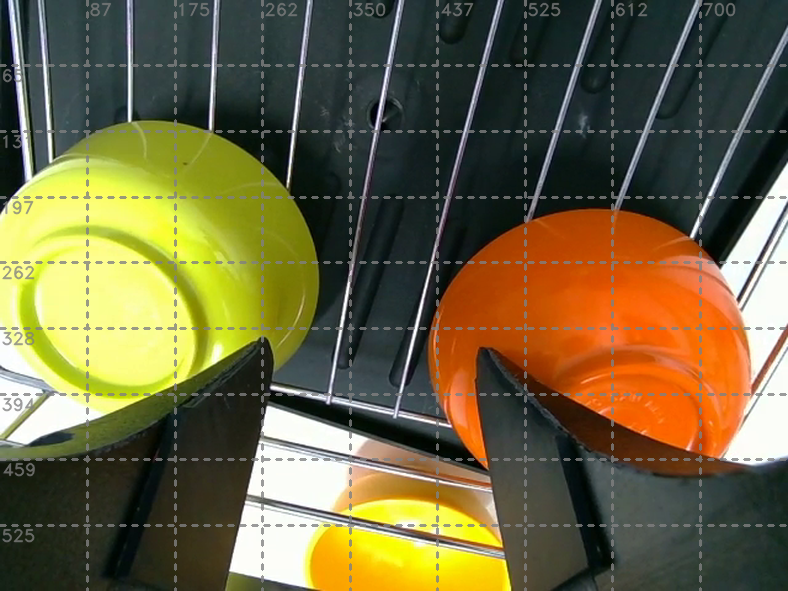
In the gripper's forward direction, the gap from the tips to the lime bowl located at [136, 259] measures 1.4 centimetres.
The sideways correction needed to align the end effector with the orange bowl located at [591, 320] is 6.4 centimetres right.
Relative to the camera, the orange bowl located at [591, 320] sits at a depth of 14.1 centimetres.
